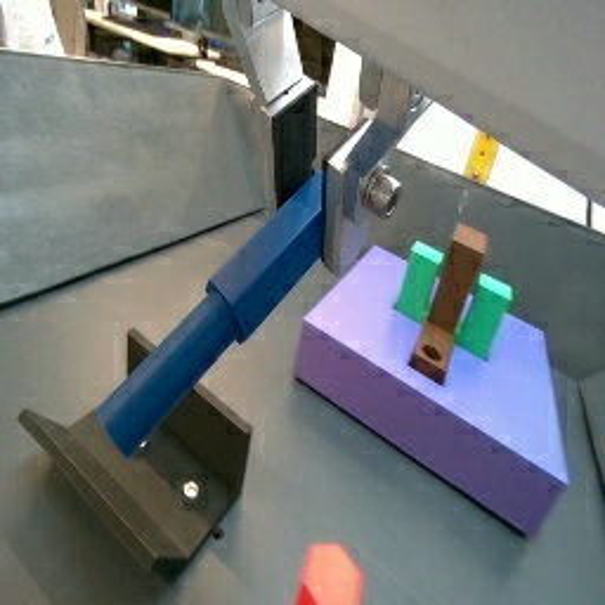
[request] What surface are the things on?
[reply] They are on a flat, dark grey surface with raised grey walls around it.
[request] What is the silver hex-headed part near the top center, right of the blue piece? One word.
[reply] Bolt
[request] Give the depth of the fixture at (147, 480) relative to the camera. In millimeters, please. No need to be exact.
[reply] 253
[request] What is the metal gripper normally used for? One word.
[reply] Grasping
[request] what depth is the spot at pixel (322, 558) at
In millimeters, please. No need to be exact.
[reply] 140
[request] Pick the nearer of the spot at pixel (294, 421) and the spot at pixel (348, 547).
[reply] spot at pixel (348, 547)
